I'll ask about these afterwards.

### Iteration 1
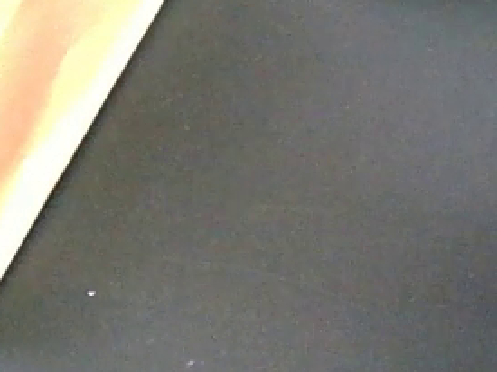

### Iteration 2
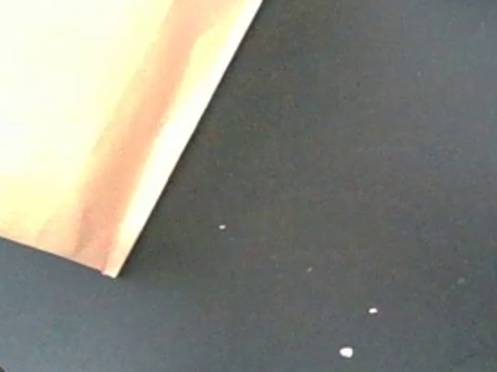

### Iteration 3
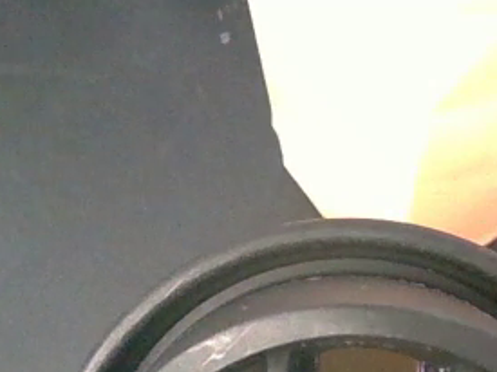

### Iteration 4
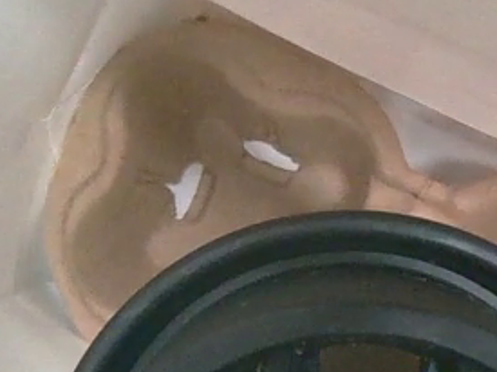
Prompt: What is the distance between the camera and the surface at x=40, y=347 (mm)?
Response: around 249 millimeters

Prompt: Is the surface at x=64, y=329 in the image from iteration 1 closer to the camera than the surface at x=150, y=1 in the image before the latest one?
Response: yes

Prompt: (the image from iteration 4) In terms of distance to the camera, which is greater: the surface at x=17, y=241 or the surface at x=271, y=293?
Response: the surface at x=17, y=241

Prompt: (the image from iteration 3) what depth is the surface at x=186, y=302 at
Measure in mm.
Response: around 102 millimeters

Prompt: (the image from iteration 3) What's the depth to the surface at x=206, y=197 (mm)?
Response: around 434 millimeters

